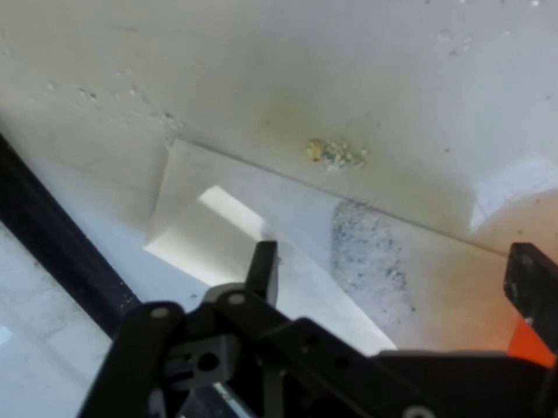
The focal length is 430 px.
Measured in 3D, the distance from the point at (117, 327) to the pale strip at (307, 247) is 0.088 meters.
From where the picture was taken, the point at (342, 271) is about 0.182 meters away.
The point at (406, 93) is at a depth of 0.150 meters.
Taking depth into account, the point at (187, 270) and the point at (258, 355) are 0.090 meters apart.
